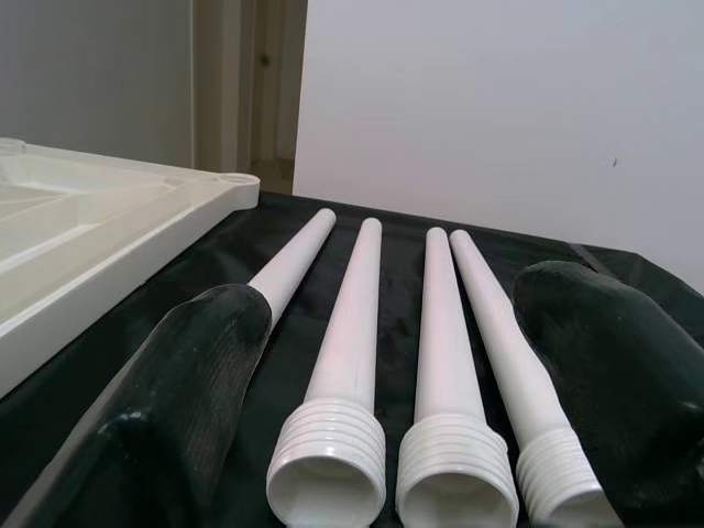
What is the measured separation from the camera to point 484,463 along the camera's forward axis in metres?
0.165

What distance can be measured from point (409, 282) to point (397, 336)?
10.3 centimetres

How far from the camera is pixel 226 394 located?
0.239ft

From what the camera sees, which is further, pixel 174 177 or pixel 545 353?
pixel 174 177

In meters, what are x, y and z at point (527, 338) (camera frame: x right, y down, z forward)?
(0.037, 0.017, 0.095)

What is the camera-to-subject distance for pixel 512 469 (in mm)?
205

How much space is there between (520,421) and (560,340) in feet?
0.483

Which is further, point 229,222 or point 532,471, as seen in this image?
point 229,222

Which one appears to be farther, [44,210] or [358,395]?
[44,210]

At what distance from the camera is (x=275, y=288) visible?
0.319 metres

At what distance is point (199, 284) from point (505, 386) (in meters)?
0.255

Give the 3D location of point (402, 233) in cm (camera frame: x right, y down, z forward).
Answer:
(5.9, -3.1, 54.5)

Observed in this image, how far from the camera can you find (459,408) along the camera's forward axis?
0.199 m

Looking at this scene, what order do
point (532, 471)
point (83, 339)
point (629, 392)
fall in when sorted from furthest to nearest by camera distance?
point (83, 339), point (532, 471), point (629, 392)

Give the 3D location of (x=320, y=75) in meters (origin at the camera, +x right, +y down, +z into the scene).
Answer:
(-0.051, -0.283, 0.680)

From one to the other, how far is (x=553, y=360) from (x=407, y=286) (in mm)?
316

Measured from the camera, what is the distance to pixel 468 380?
0.225 meters

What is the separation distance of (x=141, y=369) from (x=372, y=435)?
13.5cm

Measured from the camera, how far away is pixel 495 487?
6.27 inches

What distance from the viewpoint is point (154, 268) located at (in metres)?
0.372

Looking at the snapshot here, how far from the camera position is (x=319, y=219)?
491 millimetres

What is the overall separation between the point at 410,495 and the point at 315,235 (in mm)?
300

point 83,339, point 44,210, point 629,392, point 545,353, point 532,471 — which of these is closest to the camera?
point 629,392
